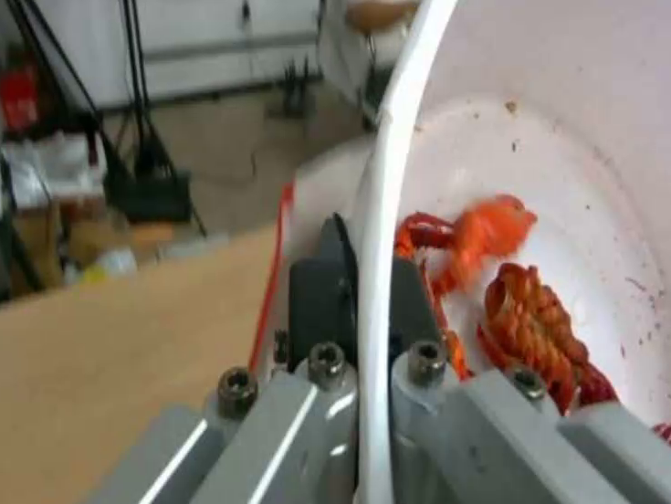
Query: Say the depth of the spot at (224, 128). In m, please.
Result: 2.724 metres or so.
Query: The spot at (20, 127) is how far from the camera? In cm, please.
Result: Somewhere near 210.4 centimetres.
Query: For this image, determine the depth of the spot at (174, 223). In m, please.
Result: Roughly 1.911 metres from the viewpoint.
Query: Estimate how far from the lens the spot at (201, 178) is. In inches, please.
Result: Depth: 91.9 inches.
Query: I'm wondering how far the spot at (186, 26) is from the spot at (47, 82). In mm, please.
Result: They're about 838 millimetres apart.
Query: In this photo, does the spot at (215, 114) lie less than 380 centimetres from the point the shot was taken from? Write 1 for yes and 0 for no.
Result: 1
